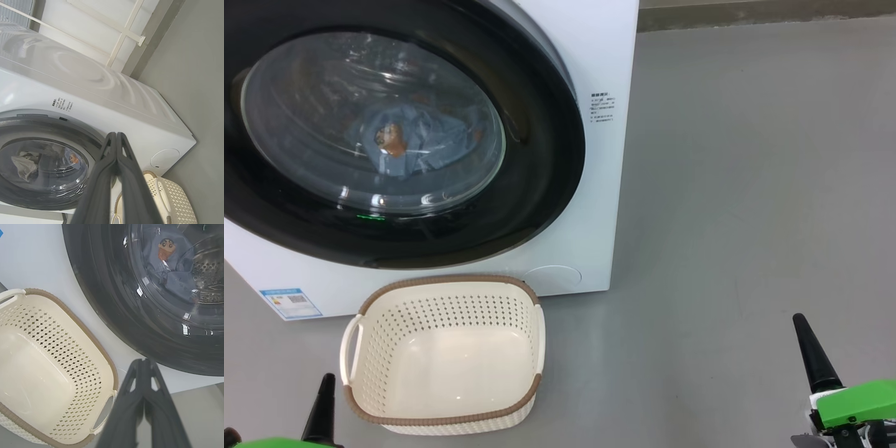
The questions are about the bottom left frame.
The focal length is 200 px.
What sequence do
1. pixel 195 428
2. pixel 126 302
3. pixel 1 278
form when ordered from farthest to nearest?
pixel 195 428, pixel 1 278, pixel 126 302

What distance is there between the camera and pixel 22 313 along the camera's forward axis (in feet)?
1.363

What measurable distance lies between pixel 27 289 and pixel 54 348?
0.534 feet

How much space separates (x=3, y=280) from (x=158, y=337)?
35.1cm

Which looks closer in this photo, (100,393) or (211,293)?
(211,293)

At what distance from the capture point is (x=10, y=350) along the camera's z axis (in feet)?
1.516

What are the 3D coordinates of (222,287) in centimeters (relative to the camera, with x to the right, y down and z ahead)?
(20.5, -9.1, 33.9)

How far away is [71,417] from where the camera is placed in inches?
18.78

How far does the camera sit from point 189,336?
35.2cm

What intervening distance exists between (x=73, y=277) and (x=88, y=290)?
0.058 metres

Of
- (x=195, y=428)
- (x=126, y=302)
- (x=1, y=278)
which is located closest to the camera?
(x=126, y=302)

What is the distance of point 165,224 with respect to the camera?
0.331m

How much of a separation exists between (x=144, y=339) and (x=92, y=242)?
0.180 meters

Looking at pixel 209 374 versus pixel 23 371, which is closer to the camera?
pixel 209 374

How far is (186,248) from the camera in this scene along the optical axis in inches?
13.70

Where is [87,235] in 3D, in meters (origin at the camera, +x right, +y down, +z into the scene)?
(-0.034, -0.145, 0.293)

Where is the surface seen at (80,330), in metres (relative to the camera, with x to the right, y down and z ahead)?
(-0.064, -0.011, 0.447)

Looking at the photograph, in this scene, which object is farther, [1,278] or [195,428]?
[195,428]

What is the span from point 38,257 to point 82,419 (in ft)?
1.097

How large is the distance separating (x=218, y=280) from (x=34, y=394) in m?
0.445

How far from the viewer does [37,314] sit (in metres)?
0.437

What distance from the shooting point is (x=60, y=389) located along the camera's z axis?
0.513m

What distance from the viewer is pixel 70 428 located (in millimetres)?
443
